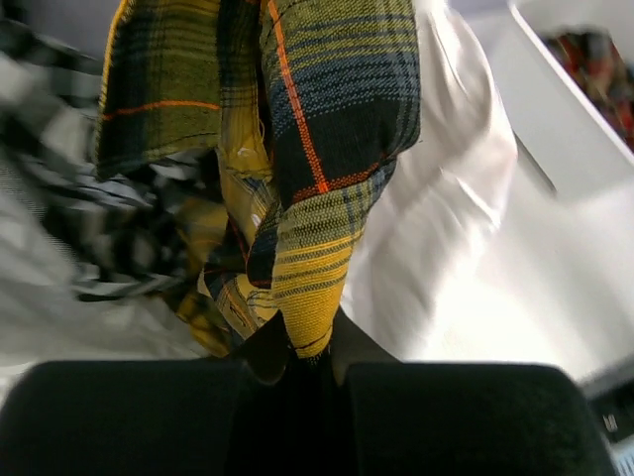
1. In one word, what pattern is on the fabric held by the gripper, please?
Plaid
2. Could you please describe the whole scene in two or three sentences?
A dark gripper at the bottom of the view is pinching a piece of yellow, green and dark plaid fabric with orange stripes. Behind it are rumpled white cloth and some blurry black-and-white fabric. At the upper right, a white bin-like object holds something with a reddish pattern.
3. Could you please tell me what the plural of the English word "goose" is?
The plural of "goose" is "geese".
4. How far apart, point to point, are the yellow plaid shirt @ <317, 198> and point <548, 318>?
0.651 m
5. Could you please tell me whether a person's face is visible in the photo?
No, there is no face in view.
6. From the camera, how far is point <44, 334>?
0.296 m
